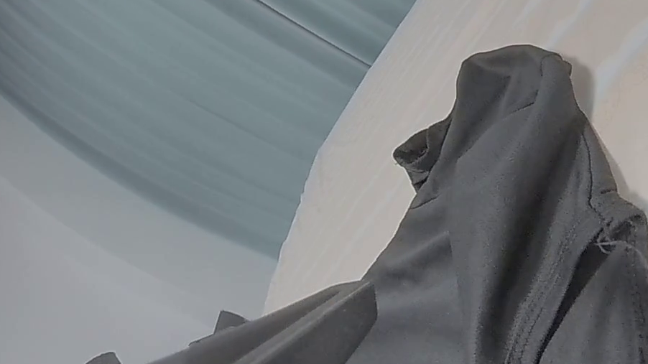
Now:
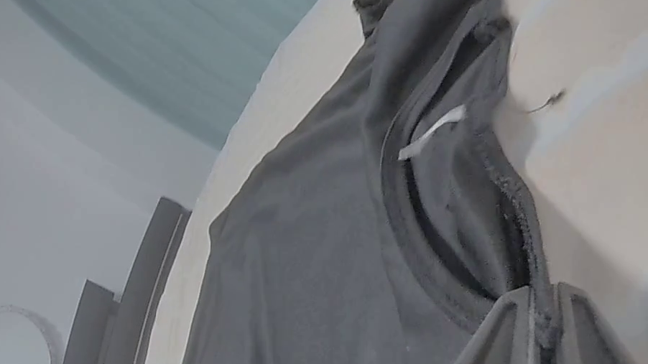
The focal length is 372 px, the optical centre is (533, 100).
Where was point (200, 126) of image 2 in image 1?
[248, 235]
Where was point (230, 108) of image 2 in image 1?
[277, 215]
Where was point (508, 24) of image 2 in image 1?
[635, 215]
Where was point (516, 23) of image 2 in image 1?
[643, 208]
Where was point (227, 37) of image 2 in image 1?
[263, 147]
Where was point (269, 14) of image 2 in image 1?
[302, 120]
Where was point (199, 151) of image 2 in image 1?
[251, 260]
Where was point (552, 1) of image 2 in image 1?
out of view
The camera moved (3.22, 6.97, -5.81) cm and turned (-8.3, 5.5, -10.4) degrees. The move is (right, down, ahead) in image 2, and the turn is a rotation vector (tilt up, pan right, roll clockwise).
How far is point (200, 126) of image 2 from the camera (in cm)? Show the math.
In image 1: (248, 235)
Lens distortion: too large to triangulate
Depth ≈ 189.4 cm
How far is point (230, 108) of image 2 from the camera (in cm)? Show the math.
In image 1: (277, 215)
Lens distortion: too large to triangulate
Depth ≈ 185.7 cm
